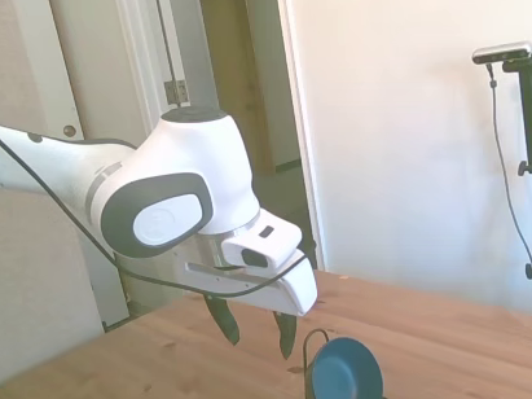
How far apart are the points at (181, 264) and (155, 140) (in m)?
0.21
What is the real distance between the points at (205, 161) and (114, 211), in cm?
10.2
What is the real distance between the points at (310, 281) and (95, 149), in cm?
28.7
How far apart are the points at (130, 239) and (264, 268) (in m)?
0.16
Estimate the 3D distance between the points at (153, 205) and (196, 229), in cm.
5.6
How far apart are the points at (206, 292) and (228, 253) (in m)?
0.12
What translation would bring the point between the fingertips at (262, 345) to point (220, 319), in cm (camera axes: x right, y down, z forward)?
-5.6, -3.8, -0.8
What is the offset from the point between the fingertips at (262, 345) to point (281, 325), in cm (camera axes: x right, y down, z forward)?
3.4, -4.2, -5.9
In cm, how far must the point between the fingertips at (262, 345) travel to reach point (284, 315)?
10.0
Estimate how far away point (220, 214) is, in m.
0.56
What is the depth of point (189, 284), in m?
0.68
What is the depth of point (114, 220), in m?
0.48
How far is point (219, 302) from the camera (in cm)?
68.8
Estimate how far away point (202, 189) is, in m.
0.52
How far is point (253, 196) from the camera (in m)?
0.60
